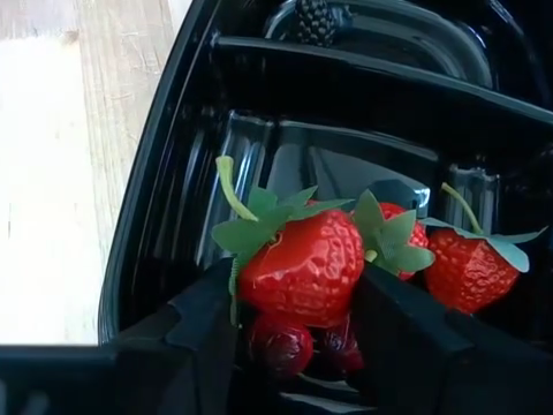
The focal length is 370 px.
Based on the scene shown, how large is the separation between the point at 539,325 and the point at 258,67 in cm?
13.7

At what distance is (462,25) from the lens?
0.18m

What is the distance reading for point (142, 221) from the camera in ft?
0.35

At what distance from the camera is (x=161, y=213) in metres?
0.12

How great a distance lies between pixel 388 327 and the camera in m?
0.07

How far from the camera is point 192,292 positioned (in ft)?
0.26

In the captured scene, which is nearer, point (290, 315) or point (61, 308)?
point (290, 315)

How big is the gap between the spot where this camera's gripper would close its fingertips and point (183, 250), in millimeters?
39

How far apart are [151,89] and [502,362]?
17.2 cm

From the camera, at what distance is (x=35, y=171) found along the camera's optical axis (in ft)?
0.52

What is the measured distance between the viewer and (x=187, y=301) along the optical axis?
75 millimetres

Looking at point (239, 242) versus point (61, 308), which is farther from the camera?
point (61, 308)

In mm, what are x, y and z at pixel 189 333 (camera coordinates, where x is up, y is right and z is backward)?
(-22, -15, -63)

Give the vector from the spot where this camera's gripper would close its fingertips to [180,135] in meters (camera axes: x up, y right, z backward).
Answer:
(0.044, -0.035, -0.014)

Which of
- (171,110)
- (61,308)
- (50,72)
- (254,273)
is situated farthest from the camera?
(50,72)

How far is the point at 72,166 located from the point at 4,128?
0.126 ft

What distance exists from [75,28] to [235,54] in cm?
10.1

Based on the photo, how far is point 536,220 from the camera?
148 millimetres

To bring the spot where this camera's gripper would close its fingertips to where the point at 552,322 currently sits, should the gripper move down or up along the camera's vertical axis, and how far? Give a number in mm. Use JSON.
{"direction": "down", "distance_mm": 19}

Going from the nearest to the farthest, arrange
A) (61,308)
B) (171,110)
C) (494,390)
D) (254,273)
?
(494,390) < (254,273) < (171,110) < (61,308)

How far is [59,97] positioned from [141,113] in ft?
0.13

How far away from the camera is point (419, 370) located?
63mm

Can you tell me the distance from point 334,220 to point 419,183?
8.6 cm

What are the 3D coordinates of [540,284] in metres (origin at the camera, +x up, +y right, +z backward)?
(-0.027, 0.094, -0.138)

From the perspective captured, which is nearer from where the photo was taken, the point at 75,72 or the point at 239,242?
the point at 239,242

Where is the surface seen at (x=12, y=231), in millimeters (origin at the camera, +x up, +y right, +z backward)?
(-10, -111, -148)

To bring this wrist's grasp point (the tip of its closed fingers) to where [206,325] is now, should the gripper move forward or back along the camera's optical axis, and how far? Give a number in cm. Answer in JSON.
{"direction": "back", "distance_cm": 4.3}
